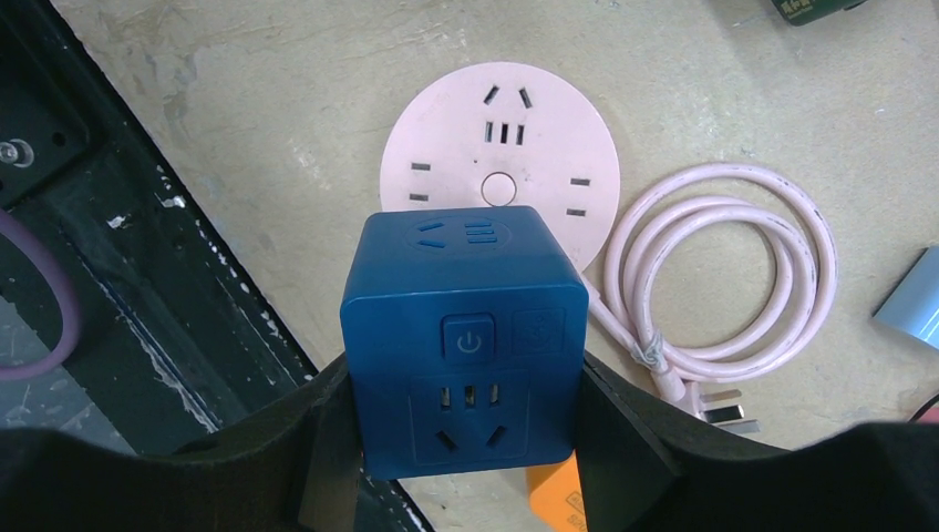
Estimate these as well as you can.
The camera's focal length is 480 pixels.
Give the depth of the plug @ 464,310 relative to the camera. Roughly is fine. Answer: 0.11 m
For my lab report, what is the width of the plug @ 464,310? Roughly is fine. Answer: 0.06 m
